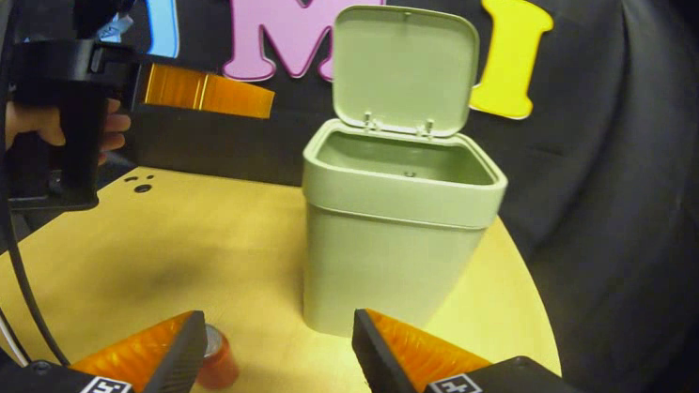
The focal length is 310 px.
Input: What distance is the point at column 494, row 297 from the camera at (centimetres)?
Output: 48.9
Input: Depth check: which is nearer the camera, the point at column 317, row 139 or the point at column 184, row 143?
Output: point at column 317, row 139
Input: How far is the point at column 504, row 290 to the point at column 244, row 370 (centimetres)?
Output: 47.9
